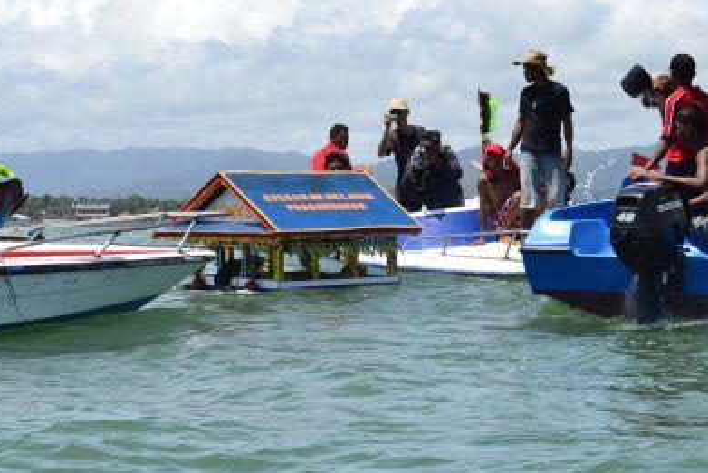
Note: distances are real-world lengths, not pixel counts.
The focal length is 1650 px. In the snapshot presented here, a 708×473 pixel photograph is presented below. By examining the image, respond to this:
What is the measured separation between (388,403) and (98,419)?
6.07 feet

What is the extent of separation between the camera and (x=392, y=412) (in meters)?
10.1

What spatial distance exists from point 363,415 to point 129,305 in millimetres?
5291

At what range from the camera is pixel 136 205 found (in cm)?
7297

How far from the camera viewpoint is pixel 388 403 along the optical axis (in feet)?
34.3

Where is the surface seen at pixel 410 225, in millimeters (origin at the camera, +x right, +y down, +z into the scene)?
(641, -124, 18906)

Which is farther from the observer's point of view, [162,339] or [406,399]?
[162,339]

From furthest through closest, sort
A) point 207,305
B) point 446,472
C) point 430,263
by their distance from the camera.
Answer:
point 430,263 → point 207,305 → point 446,472

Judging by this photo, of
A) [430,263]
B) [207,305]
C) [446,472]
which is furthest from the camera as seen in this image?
[430,263]

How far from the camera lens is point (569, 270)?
1389cm

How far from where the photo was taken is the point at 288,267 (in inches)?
883

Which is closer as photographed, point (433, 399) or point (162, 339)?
point (433, 399)

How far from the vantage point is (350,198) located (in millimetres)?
18972

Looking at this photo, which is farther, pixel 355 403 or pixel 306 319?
pixel 306 319

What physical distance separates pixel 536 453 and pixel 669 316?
16.5ft

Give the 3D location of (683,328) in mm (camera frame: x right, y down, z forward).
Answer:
(2624, 735, 13270)

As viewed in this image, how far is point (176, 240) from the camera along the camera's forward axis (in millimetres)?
19011

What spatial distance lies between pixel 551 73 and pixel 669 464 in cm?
993

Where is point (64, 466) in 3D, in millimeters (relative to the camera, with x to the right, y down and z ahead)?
(-1523, 1210, 8667)

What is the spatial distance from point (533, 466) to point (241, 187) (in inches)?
401

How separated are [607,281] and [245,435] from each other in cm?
515

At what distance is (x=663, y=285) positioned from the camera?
13298mm

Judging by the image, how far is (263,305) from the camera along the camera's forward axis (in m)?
16.8
